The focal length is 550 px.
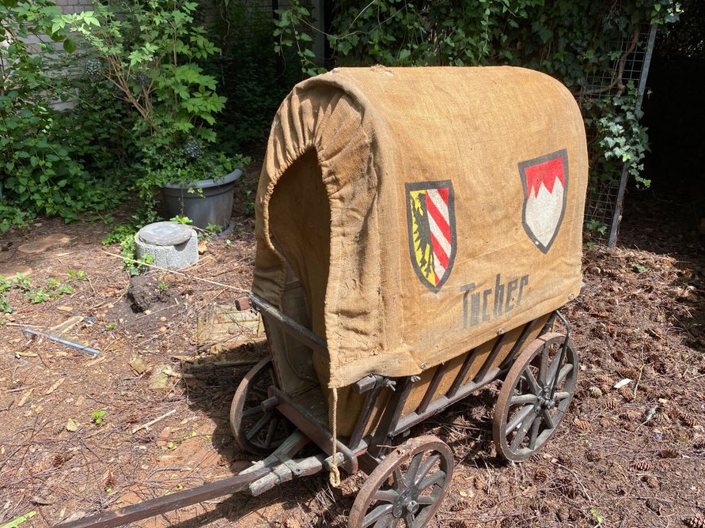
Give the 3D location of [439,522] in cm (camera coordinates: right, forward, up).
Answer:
(51, 322, -152)

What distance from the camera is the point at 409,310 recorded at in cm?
256

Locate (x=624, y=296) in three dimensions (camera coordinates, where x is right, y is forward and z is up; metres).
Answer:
(2.70, 5.41, -0.32)

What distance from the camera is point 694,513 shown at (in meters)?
3.26

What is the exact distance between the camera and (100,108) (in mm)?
7451

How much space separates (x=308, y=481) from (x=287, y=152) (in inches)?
79.5

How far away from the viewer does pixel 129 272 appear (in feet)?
17.9

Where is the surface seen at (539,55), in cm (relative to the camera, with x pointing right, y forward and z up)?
(203, 595, 226)

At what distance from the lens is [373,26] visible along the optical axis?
5969 millimetres

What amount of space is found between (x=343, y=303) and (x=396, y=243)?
36 centimetres

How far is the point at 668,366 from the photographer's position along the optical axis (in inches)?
176

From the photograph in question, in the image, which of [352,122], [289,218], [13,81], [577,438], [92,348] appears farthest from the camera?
[13,81]

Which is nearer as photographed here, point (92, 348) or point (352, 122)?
point (352, 122)

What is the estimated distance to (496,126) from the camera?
2.83 metres

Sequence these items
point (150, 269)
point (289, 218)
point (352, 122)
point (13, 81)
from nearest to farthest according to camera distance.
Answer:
1. point (352, 122)
2. point (289, 218)
3. point (150, 269)
4. point (13, 81)

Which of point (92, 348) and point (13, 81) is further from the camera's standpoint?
point (13, 81)

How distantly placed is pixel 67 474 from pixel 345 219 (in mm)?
2509

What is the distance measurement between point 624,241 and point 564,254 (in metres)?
3.66

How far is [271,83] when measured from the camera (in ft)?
30.2

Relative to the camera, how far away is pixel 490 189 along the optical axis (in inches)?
110

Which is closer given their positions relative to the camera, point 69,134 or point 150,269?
point 150,269

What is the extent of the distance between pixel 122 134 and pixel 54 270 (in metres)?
2.62

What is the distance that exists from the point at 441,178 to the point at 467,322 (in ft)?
2.53
